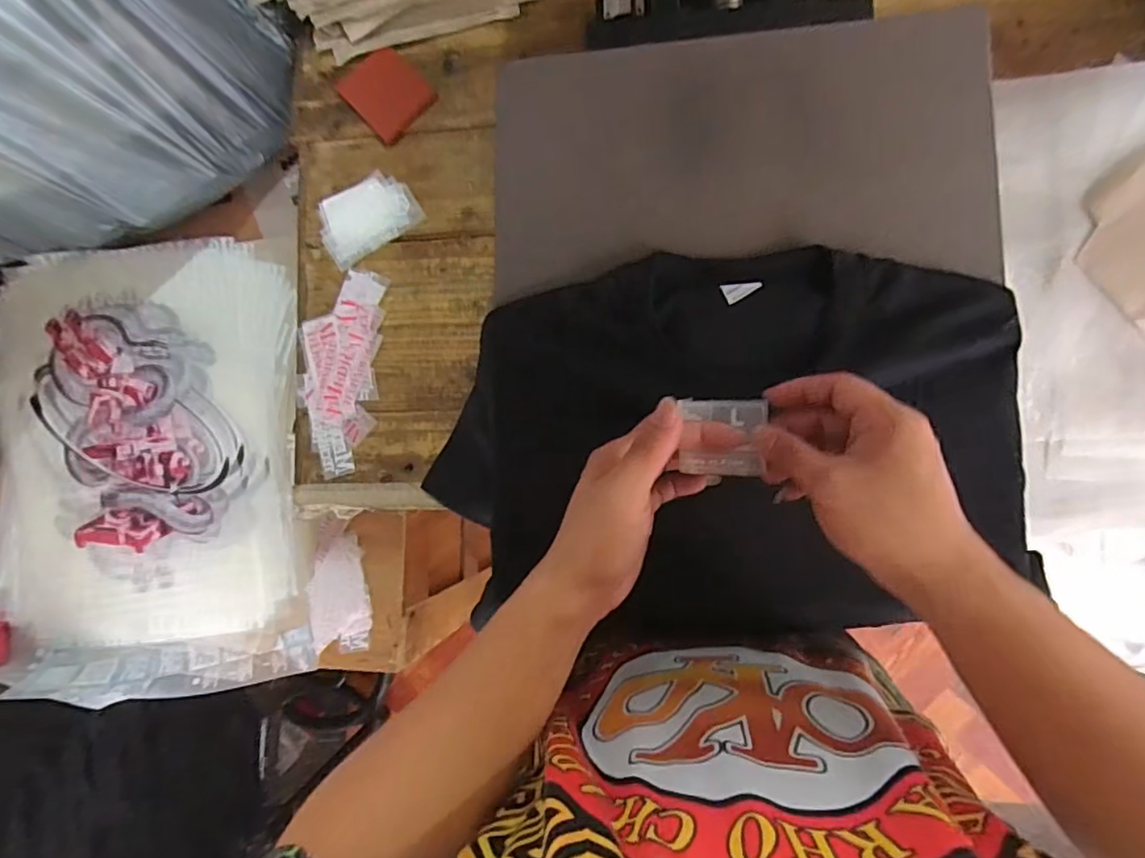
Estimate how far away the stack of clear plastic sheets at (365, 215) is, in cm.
63.8
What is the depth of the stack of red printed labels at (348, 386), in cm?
63.8
